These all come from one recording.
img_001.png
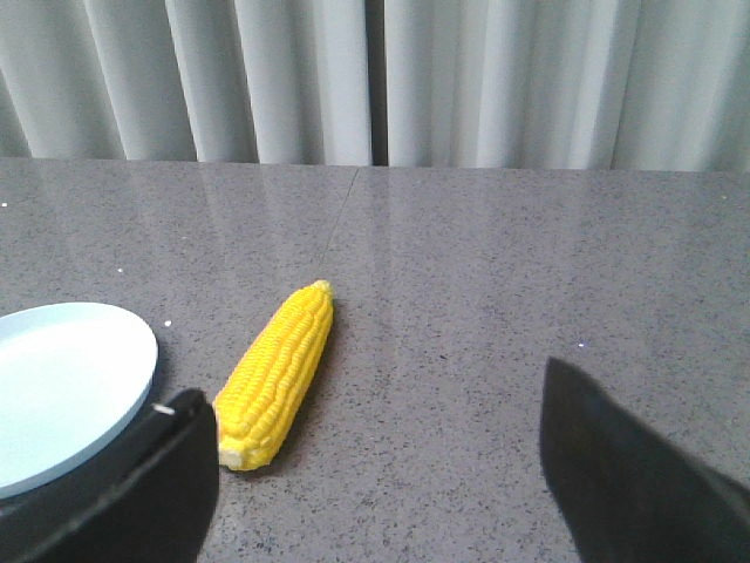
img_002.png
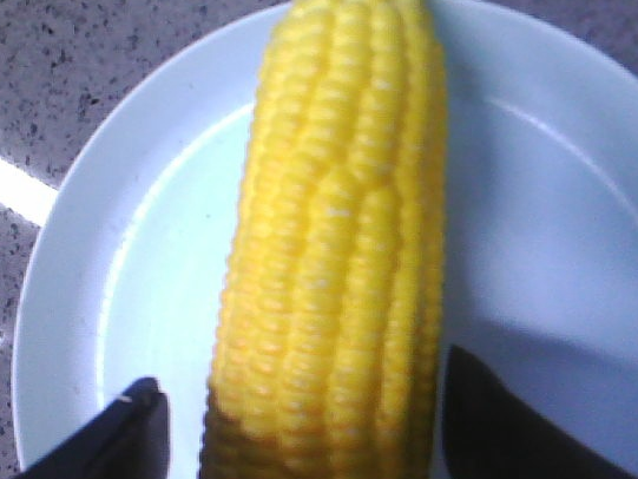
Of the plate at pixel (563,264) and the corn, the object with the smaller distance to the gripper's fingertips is the corn.
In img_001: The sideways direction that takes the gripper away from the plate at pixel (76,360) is right.
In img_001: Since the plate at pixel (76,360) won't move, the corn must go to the left in the image to meet it.
